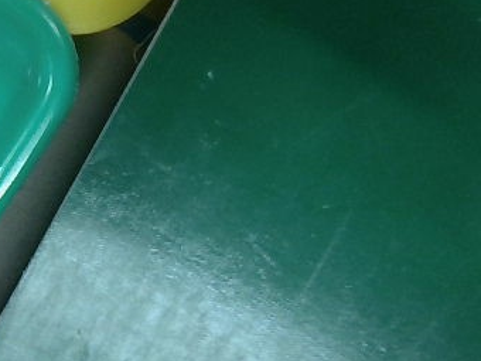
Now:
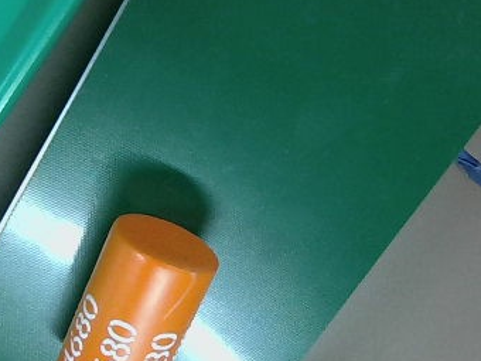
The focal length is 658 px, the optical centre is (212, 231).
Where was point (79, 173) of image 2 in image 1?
[50, 346]
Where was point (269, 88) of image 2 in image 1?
[292, 239]
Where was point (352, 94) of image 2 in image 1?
[403, 244]
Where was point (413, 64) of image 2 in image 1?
out of view
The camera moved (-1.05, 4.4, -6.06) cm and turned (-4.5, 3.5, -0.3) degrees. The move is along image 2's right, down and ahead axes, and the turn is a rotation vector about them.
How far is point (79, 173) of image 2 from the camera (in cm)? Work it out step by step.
In image 1: (50, 346)
Lens distortion: small
With the camera's turn undone = (50, 346) rotated by (4.5, -3.5, 0.3) degrees = (8, 294)
Parallax in y = 294 - 173 = 121 px
Pixels from centre = 294 - 231 = 63 px
Depth = (focal length * move down - pixels from centre * move ahead) / parallax = (658 * 4.4 - 63 * (-6.06)) / 121 = (2895.2 - (-381.78)) / 121 = 3276.98 / 121 = 27.1 cm
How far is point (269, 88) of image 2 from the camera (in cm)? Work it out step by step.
In image 1: (292, 239)
Lens distortion: small
With the camera's turn undone = (292, 239) rotated by (4.5, -3.5, 0.3) degrees = (252, 188)
Parallax in y = 188 - 88 = 100 px
Pixels from centre = 188 - 231 = -43 px
Depth = (focal length * move down - pixels from centre * move ahead) / parallax = (658 * 4.4 - (-43) * (-6.06)) / 100 = (2895.2 - 260.58) / 100 = 2634.62 / 100 = 26.3 cm
